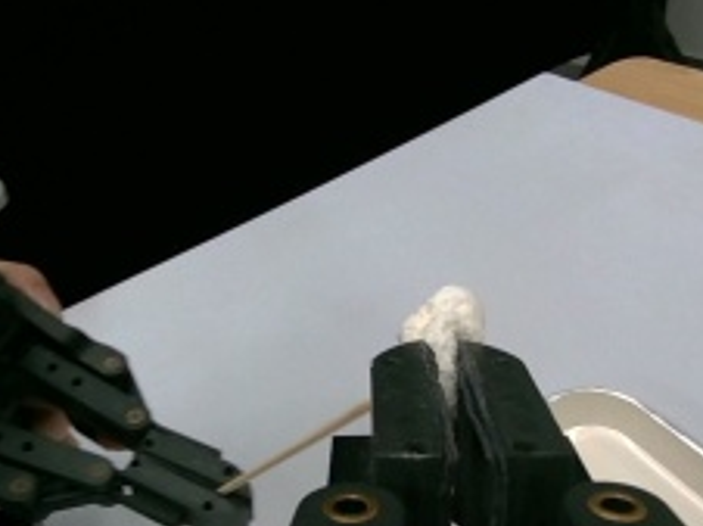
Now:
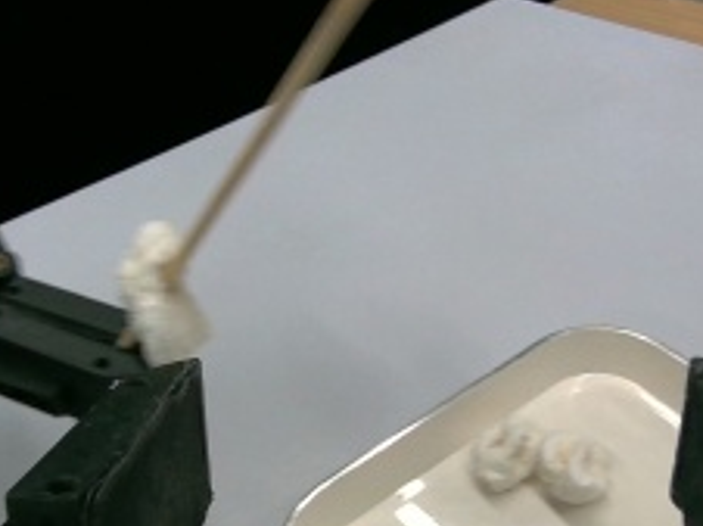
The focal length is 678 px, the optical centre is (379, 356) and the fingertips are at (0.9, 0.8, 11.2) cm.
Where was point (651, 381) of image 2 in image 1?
[635, 434]
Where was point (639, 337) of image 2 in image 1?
[627, 399]
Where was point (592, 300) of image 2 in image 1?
[596, 363]
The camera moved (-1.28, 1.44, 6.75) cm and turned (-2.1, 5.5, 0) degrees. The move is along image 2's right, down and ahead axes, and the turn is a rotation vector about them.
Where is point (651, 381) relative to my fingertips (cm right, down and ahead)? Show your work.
Same point in image 1: (635, 434)
Lens distortion: small
Corrected for the turn = (635, 434) rotated by (2.1, -5.5, 0) degrees = (562, 407)
Disparity in x = 562 - 651 = -89 px
Pixels from centre = 562 - 379 = 183 px
Depth = (focal length * move right - pixels from centre * move ahead) / disparity = (678 * (-1.28) - 183 * 6.75) / (-89) = (-867.84 - 1235.25) / (-89) = -2103.09 / (-89) = 23.6 cm
Right of the camera = (x - centre x) * depth / focal length = (651 - 379) * 23.6 / 678 = 9.5 cm
Down from the camera = (y - centre y) * depth / focal length = (381 - 356) * 23.6 / 678 = 0.9 cm
From the fingertips = (right, down, depth) - fingertips = (9.5, 0.9, 23.6) - (0.9, 0.8, 11.2) = (8.6, 0.1, 12.4) cm
Between the fingers? no
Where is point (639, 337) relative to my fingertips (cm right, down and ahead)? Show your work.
Same point in image 1: (627, 399)
Lens distortion: small
Corrected for the turn = (627, 399) rotated by (2.1, -5.5, 0) degrees = (555, 373)
Disparity in x = 555 - 639 = -84 px
Pixels from centre = 555 - 379 = 176 px
Depth = (focal length * move right - pixels from centre * move ahead) / disparity = (678 * (-1.28) - 176 * 6.75) / (-84) = (-867.84 - 1188) / (-84) = -2055.84 / (-84) = 24.5 cm
Right of the camera = (x - centre x) * depth / focal length = (639 - 379) * 24.5 / 678 = 9.4 cm
Down from the camera = (y - centre y) * depth / focal length = (337 - 356) * 24.5 / 678 = -0.7 cm
From the fingertips = (right, down, depth) - fingertips = (9.4, -0.7, 24.5) - (0.9, 0.8, 11.2) = (8.5, -1.5, 13.3) cm
Between the fingers? no
